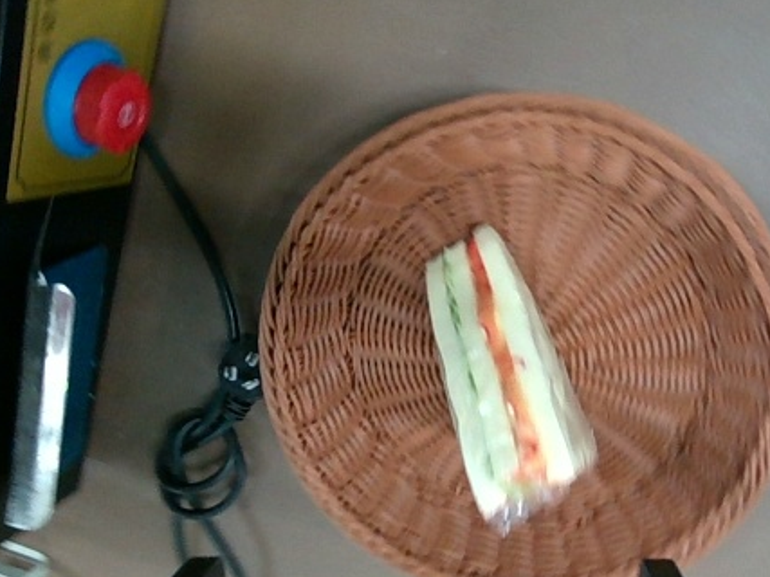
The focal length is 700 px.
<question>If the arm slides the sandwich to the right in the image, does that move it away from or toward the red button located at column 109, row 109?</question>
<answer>Away from</answer>
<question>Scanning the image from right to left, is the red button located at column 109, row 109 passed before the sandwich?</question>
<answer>No</answer>
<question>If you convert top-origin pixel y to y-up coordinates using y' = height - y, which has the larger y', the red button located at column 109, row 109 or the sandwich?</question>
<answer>The red button</answer>
